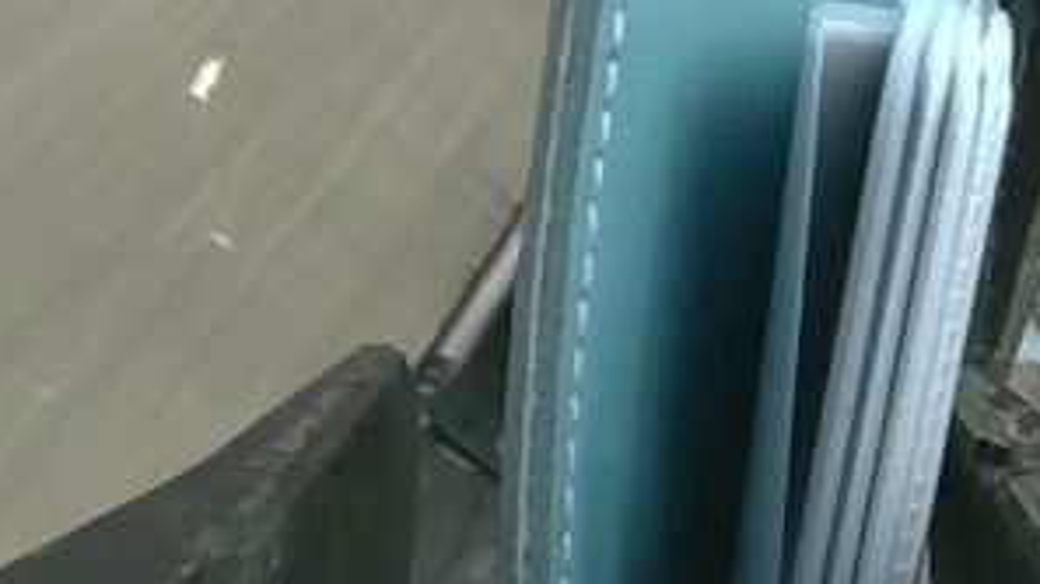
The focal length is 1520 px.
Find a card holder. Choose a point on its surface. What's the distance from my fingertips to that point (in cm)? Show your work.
Where the fingertips would meet: pixel (660, 359), depth ≈ 14.9 cm
Card holder: pixel (782, 61), depth ≈ 10.0 cm
Forward = object depth - fingertip depth = 10.0 - 14.9 = -4.9 cm
Right of the fingertips ≈ 0.9 cm
Down from the fingertips ≈ -2.5 cm
Distance = sqrt(forward^2 + right^2 + down^2) = sqrt((-4.9)^2 + 0.9^2 + (-2.5)^2) = 5.6 cm
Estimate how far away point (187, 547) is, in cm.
9.0
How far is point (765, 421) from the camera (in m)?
0.10
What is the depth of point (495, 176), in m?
0.77
